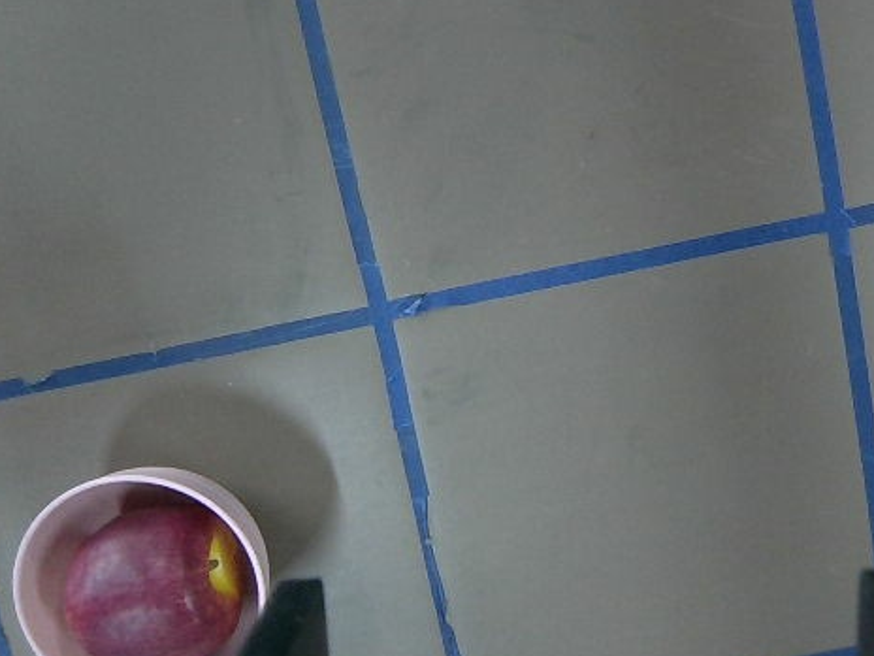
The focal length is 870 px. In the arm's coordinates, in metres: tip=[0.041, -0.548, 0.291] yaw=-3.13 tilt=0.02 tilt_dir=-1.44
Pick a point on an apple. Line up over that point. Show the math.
Apple: pixel (155, 579)
Where the gripper would land: (551, 344)
Offset right in the picture ≈ -0.191 m
Offset up in the picture ≈ -0.101 m
Picture right, in the arm's axes = (cos(yaw), sin(yaw)) = (cos(-3.13), sin(-3.13)) = (-1.000, -0.012)
Picture up, in the arm's axes = (-sin(yaw), cos(yaw)) = (0.012, -1.000)
Move = offset right * picture right + offset up * picture up = -0.191 * (-1.000, -0.012) + (-0.101) * (0.012, -1.000) = (0.190, 0.103) m
Target = tip + move = (0.041, -0.548) + (0.190, 0.103) = (0.231, -0.445) m
Length of the move = sqrt(0.190^2 + 0.103^2) = 0.216 m
Lined up before the move (within 0.02 m)? 0.216 >= 0.02, so no
